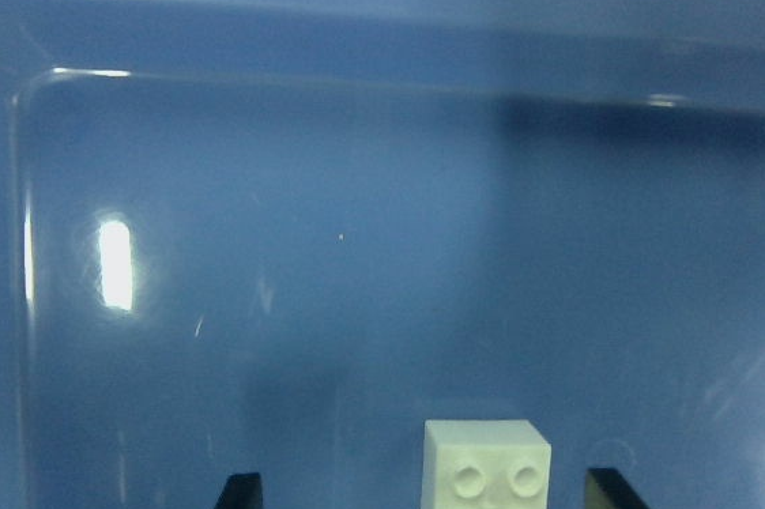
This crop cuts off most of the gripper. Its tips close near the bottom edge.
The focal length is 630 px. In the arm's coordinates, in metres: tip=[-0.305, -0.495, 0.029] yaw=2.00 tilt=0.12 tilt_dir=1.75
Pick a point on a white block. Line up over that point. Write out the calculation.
White block: at (486, 466)
Where the gripper would land: (399, 442)
Gap right in the picture ≈ 0.021 m
Gap up in the picture ≈ 0.000 m
Picture right, in the arm's axes = (cos(yaw), sin(yaw)) = (cos(2.00), sin(2.00)) = (-0.416, 0.909)
Picture up, in the arm's axes = (-sin(yaw), cos(yaw)) = (-0.909, -0.416)
Move = gap right × picture right + gap up × picture up = 0.021 × (-0.416, 0.909) + 0.000 × (-0.909, -0.416) = (-0.009, 0.019) m
Goal = tip + move = (-0.305, -0.495) + (-0.009, 0.019) = (-0.314, -0.476) m
Distance to move = √((-0.009)² + 0.019²) = 0.021 m
Lined up already (within 0.02 m)? 0.021 ≥ 0.02, so no
